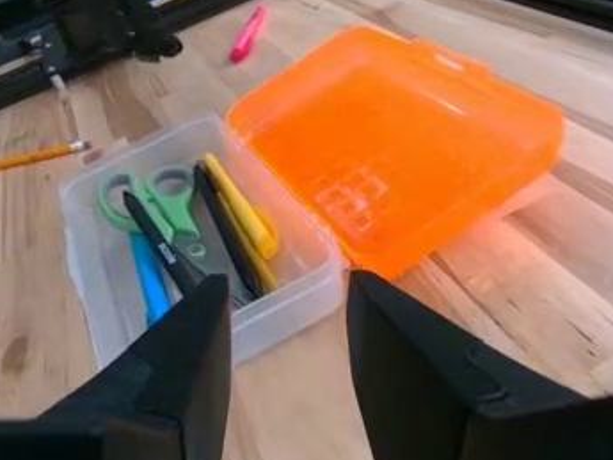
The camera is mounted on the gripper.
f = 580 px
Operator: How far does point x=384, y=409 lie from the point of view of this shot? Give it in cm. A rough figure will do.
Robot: 9 centimeters
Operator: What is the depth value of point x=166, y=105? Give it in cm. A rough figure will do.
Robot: 55 centimeters
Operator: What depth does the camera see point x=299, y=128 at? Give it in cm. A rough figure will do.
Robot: 44 centimeters
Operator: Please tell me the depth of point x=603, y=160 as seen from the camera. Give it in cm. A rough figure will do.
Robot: 35 centimeters
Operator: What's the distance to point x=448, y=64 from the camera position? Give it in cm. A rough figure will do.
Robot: 38 centimeters
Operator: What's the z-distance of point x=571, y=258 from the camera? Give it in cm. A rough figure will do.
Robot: 30 centimeters
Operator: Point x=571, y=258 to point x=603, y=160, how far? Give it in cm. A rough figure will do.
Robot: 8 centimeters
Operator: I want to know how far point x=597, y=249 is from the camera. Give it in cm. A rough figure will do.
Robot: 30 centimeters
